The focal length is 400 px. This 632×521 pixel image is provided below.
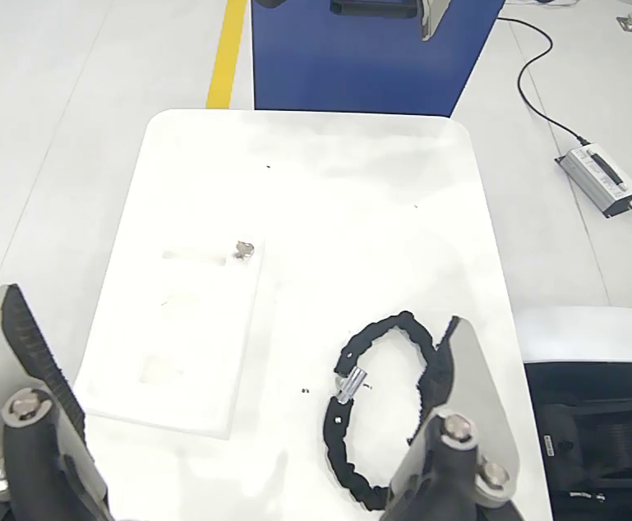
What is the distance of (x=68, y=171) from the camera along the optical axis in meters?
1.426

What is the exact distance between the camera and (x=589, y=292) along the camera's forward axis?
140.2 centimetres

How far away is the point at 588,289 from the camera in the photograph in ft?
4.620

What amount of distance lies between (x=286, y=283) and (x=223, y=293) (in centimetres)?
10.1

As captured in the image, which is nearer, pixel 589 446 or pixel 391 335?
pixel 391 335

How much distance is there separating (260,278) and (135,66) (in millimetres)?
1689

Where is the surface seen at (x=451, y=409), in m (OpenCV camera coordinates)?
(0.030, 0.033, 0.090)

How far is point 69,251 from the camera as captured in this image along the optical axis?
125.1 cm

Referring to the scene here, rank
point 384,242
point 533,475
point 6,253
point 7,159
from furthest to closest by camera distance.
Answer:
point 7,159, point 6,253, point 384,242, point 533,475

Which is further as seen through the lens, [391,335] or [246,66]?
[246,66]

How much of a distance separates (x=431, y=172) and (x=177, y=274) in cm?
46.7

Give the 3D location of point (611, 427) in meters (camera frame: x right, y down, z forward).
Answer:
(0.592, 0.335, 0.836)

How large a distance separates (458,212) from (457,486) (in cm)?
66.0

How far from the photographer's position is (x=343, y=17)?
0.716m

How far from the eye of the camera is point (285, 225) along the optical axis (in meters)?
0.644

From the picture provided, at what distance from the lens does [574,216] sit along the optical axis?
157.2cm

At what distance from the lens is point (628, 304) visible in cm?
139.6

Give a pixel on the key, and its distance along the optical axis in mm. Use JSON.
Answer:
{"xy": [243, 249], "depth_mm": 573}
